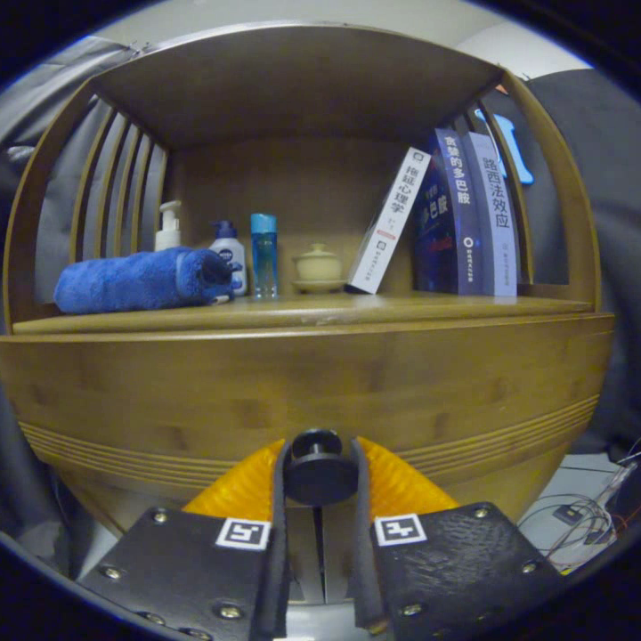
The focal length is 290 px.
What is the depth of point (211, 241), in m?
0.47
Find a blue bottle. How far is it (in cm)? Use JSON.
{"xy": [264, 253], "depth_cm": 40.6}
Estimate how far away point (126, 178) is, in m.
0.29
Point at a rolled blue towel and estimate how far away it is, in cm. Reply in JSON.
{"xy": [141, 280], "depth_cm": 20.2}
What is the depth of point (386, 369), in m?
0.15
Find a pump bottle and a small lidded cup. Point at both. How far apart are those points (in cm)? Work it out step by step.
Pump bottle: at (169, 227), depth ≈ 38.2 cm
Small lidded cup: at (318, 267), depth ≈ 39.3 cm
Offset across the image ≈ 24.7 cm
Depth offset = 39.3 - 38.2 = 1.1 cm
Straight-line distance = √(offset across the image² + depth offset²) = √(24.7² + 1.1²) = 24.7 cm
